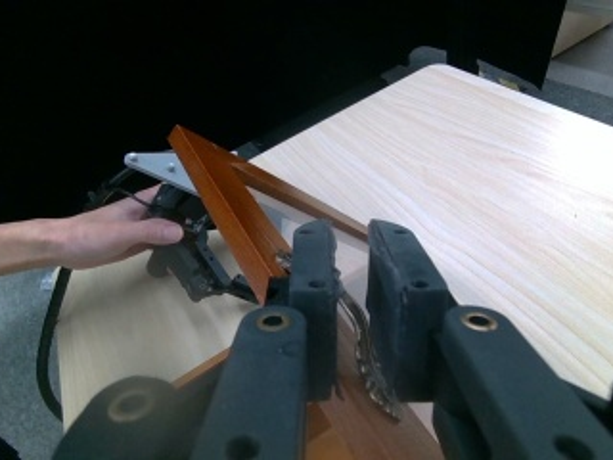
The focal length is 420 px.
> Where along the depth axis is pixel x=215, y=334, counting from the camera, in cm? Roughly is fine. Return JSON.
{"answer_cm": 38}
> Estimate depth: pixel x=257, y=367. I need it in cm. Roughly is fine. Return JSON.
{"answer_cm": 6}
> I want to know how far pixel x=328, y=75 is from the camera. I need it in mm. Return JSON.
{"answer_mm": 1164}
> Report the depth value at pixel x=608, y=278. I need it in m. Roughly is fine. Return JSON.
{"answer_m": 0.32}
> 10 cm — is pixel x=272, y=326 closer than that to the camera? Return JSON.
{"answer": true}
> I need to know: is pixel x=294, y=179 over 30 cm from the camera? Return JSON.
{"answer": true}
